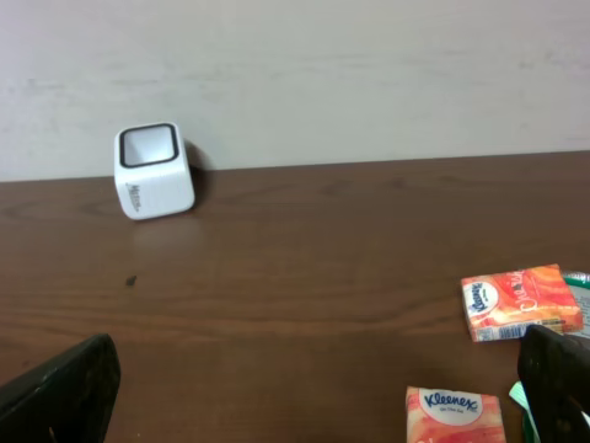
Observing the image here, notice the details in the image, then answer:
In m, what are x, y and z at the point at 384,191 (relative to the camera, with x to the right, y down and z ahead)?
(0.119, -0.040, 0.527)

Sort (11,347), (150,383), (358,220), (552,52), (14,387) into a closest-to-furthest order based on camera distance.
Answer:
(14,387)
(150,383)
(11,347)
(358,220)
(552,52)

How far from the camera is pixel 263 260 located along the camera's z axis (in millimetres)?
418

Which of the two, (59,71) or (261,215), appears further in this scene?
(59,71)

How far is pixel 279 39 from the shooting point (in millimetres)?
530

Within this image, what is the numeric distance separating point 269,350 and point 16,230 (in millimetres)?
400

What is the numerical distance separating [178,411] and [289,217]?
0.264 metres

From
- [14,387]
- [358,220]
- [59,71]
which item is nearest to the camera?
[14,387]

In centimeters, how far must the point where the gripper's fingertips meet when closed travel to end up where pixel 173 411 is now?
22.2

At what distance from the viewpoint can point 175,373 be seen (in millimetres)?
303

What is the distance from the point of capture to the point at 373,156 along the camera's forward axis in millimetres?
611

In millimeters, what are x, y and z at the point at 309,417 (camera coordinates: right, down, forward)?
(10, 129, 262)

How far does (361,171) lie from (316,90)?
0.133 m

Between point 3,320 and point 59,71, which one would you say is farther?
point 59,71

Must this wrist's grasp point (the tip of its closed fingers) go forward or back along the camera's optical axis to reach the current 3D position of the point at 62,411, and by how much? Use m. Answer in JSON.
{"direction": "back", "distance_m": 0.017}

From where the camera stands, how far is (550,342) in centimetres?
8.2

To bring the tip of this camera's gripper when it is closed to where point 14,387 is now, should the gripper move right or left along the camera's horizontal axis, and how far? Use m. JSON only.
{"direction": "left", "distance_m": 0.052}

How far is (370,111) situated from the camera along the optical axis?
57.5 cm

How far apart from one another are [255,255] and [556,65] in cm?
48.4

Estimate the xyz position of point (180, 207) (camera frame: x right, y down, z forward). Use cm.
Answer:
(-14.7, -1.8, 51.7)

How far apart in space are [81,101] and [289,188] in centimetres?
32.9

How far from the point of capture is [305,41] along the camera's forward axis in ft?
1.738

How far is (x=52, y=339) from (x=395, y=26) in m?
0.519

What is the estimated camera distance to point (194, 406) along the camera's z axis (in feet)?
0.911

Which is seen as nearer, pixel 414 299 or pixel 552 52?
pixel 414 299

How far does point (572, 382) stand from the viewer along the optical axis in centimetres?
7.4

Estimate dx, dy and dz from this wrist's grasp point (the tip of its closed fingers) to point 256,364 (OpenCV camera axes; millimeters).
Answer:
(-33, 74, 209)
